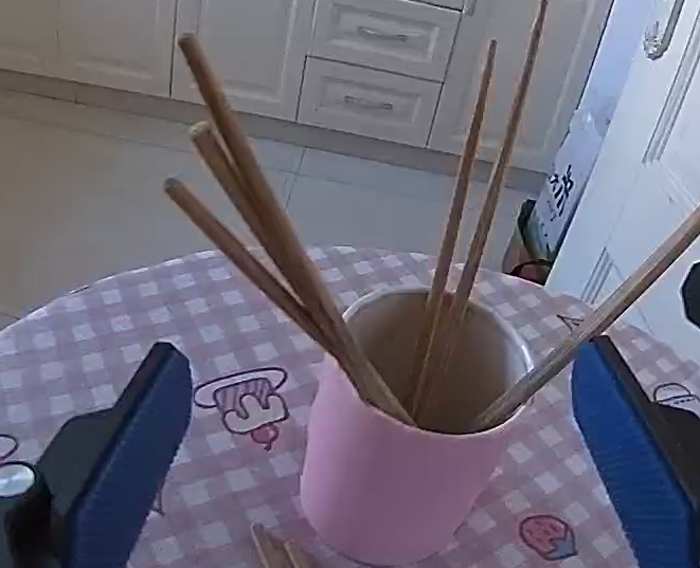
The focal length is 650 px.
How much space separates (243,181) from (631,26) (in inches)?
63.96

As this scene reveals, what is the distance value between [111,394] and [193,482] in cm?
6.9

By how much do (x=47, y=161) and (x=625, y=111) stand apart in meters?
1.485

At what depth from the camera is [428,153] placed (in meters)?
1.942

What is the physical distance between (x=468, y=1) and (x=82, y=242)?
1.178 metres

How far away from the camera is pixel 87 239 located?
1458 millimetres

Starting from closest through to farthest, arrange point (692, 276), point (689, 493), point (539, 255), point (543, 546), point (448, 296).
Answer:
point (689, 493)
point (692, 276)
point (448, 296)
point (543, 546)
point (539, 255)

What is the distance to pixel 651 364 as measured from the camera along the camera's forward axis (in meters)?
0.415

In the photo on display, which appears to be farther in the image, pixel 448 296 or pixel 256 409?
pixel 256 409

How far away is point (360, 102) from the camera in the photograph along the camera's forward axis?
1860mm

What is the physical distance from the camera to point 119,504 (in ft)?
0.297

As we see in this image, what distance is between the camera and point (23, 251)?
4.549ft

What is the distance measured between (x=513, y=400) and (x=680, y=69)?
2.166 ft

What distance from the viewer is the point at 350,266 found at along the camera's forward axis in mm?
449

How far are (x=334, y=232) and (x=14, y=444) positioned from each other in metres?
1.392

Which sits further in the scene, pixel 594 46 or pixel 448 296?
pixel 594 46

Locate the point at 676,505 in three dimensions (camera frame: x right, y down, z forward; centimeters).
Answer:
(4.4, 3.2, 7.9)

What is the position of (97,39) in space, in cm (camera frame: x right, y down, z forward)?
(-78.1, -71.9, 179.5)

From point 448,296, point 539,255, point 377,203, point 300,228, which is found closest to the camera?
point 448,296

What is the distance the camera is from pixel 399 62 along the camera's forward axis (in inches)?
69.50

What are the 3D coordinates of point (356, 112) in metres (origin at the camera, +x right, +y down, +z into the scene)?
(0.017, -0.502, 1.880)

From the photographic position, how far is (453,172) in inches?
77.16

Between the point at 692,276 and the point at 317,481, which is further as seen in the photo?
the point at 317,481
